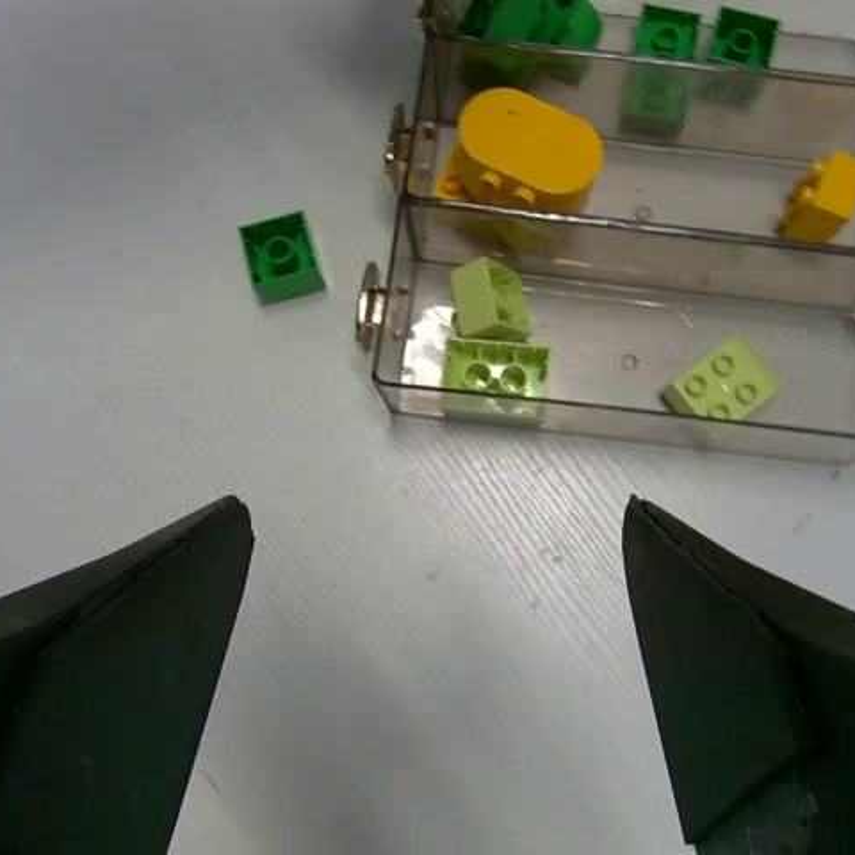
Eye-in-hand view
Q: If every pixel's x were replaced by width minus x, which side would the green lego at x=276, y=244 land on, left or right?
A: right
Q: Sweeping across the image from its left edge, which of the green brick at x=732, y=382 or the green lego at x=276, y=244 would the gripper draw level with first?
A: the green lego
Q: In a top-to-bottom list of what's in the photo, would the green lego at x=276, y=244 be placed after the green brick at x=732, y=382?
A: no
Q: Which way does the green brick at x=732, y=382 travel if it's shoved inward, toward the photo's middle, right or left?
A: left
